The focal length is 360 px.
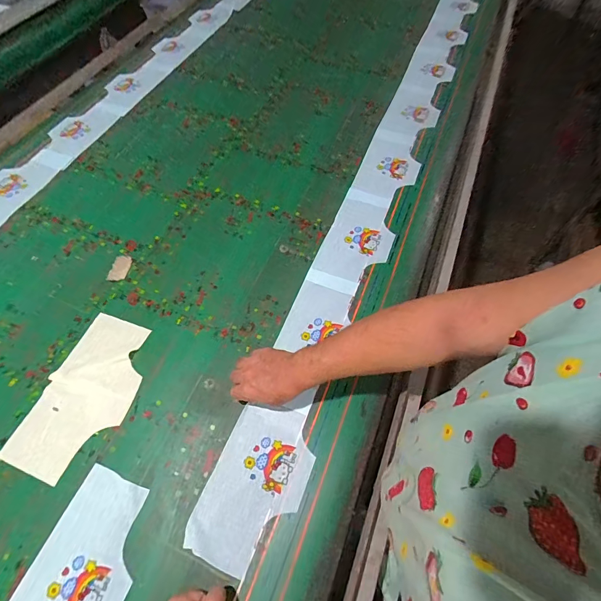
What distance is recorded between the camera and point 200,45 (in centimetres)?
132.8

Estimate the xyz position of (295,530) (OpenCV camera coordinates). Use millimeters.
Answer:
(-7, 361, 561)

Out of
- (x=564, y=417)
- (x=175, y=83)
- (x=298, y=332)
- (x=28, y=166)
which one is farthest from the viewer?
(x=175, y=83)

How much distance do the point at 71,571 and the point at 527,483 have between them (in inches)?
25.00

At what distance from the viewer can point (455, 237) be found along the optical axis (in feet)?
2.869

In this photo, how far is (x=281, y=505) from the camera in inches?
22.68

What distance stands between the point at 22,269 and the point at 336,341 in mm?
739

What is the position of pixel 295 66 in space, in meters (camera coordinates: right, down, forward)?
(-0.016, -0.830, 1.270)

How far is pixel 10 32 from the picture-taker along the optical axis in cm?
133.6

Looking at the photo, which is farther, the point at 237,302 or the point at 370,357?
the point at 237,302

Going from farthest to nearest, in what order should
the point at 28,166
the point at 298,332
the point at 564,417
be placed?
the point at 28,166 > the point at 298,332 > the point at 564,417

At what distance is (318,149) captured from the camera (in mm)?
1000

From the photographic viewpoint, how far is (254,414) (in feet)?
2.113

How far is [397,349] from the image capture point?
494mm

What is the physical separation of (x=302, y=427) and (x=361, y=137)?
33.86 inches

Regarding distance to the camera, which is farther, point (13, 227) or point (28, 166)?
point (28, 166)

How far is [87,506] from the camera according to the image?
574mm

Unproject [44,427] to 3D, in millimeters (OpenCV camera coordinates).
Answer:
(-452, 224, 632)

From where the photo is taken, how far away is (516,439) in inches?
11.92

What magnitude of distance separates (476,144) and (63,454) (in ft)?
4.223

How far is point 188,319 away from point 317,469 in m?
0.387

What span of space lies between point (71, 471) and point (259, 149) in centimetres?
87.4

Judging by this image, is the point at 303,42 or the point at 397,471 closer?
the point at 397,471
